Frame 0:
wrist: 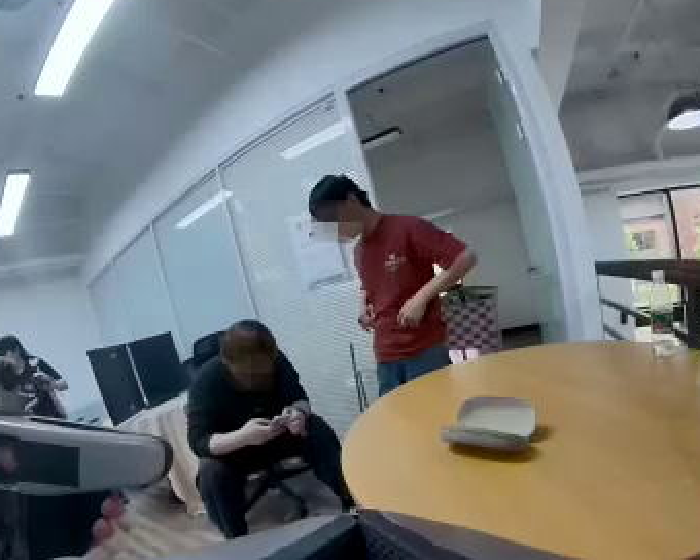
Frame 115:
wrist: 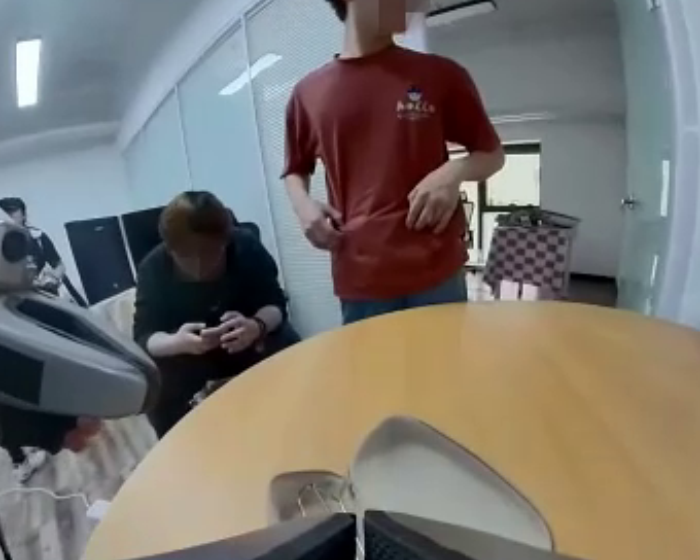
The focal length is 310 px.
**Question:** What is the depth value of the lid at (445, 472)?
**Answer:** 19 centimetres

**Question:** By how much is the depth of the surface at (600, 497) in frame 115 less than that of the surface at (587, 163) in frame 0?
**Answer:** 328 centimetres

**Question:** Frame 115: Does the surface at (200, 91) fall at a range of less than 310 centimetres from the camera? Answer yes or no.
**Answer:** yes

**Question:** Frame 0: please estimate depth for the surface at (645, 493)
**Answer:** 23 centimetres

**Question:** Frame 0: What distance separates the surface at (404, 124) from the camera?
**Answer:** 401 centimetres

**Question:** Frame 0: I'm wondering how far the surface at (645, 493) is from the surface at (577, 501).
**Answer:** 9 centimetres

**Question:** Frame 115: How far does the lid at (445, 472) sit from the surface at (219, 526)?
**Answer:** 20 centimetres

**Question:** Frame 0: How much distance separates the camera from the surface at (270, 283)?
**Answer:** 214 centimetres

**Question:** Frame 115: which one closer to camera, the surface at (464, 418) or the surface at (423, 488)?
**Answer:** the surface at (423, 488)

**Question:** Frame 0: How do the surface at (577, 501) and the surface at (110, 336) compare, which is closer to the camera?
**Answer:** the surface at (577, 501)

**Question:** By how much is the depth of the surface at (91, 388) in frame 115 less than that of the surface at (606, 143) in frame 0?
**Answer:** 319 centimetres

